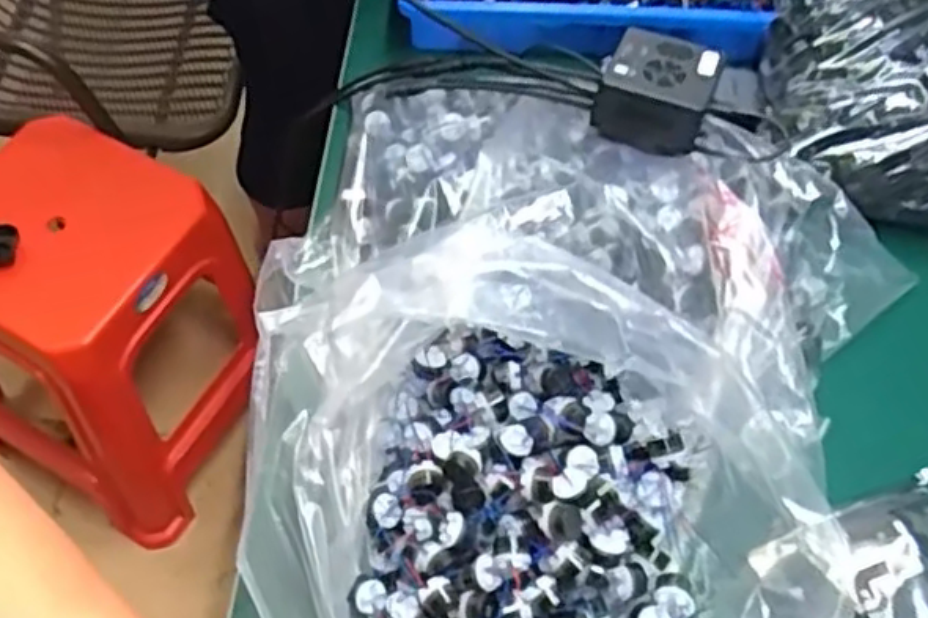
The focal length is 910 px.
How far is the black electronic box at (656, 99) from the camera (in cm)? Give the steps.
Edges: (671, 36), (635, 149)
True span ~ 8.7 cm
Span in the image = sqrt((671 - 635)**2 + (149 - 36)**2) = 119 px
Distance from the camera = focal length * true span / span in the image = 910 * 8.7 / 119 = 66.5 cm
